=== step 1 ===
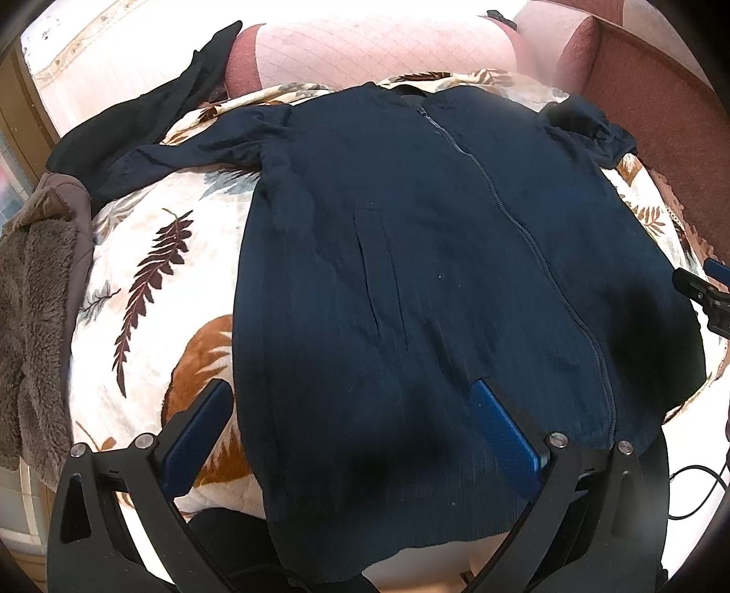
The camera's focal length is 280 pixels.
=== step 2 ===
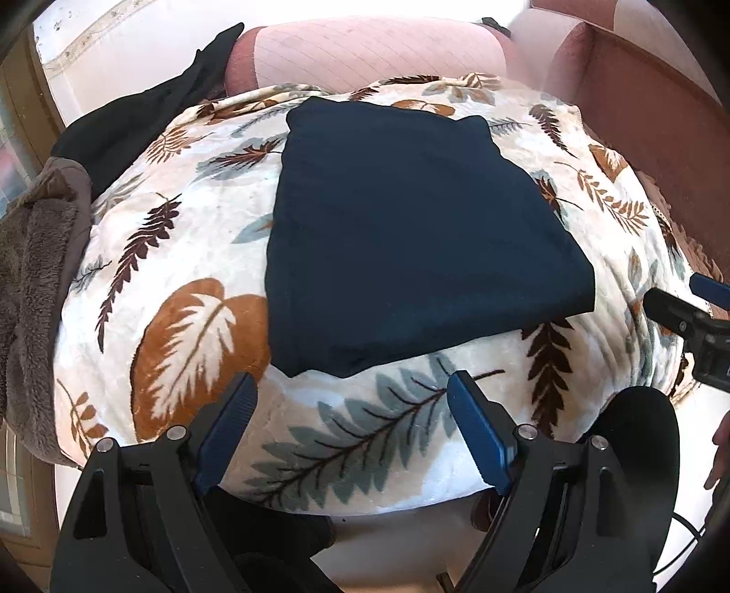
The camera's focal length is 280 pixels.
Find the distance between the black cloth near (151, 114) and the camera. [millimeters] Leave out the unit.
420
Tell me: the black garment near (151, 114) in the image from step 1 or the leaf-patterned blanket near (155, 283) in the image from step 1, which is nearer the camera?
leaf-patterned blanket
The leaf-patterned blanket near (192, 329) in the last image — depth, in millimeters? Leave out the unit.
185
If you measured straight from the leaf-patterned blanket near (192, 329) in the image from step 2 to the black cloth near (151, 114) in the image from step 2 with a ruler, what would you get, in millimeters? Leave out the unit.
653
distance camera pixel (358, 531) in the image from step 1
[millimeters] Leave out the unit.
121
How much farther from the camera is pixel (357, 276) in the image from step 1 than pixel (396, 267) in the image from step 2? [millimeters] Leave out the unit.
33
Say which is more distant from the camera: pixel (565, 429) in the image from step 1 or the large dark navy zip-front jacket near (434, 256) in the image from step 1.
large dark navy zip-front jacket near (434, 256) in the image from step 1
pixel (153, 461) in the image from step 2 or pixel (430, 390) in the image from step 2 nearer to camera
pixel (153, 461) in the image from step 2
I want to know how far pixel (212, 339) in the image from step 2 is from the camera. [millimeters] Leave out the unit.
182
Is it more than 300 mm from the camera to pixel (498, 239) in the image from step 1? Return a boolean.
False
